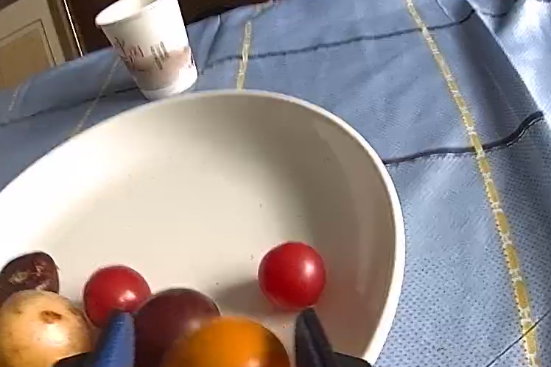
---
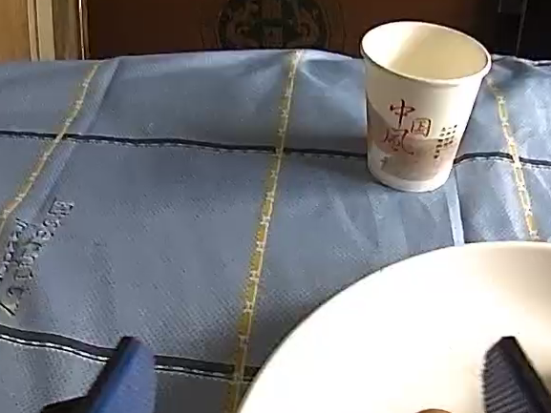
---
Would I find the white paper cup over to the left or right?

Right.

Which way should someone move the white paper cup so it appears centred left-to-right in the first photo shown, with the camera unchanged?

Right.

